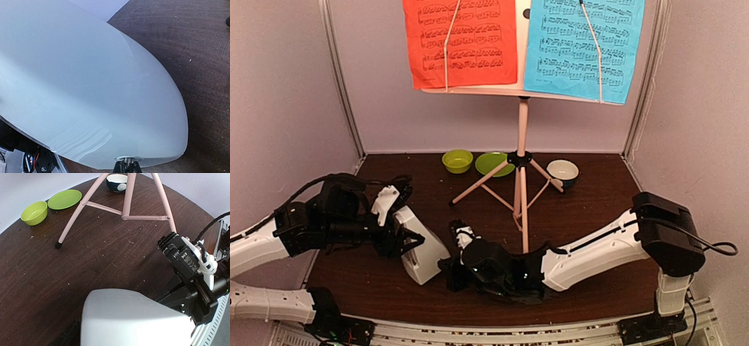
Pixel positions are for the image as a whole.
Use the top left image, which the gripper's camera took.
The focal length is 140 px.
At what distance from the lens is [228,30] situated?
0.197 metres

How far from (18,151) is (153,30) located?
544mm

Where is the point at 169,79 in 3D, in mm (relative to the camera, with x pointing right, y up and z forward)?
(44, 6, 111)

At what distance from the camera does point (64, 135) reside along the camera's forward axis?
0.071 meters

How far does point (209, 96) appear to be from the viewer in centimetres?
16.8

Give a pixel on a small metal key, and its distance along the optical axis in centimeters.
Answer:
(127,159), 8.7 centimeters

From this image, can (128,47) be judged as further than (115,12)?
No

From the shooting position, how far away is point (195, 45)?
0.225m

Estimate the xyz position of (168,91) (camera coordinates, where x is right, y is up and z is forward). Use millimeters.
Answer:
(38, -4, 97)

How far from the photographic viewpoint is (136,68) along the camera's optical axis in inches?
3.24

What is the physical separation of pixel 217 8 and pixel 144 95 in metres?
0.327

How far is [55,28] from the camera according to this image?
0.057m

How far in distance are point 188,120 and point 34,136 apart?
6.88 inches

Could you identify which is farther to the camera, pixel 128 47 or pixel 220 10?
pixel 220 10

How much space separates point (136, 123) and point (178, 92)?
0.062 m

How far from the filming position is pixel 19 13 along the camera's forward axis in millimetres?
48

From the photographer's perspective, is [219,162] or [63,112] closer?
[63,112]

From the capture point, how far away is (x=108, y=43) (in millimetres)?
76
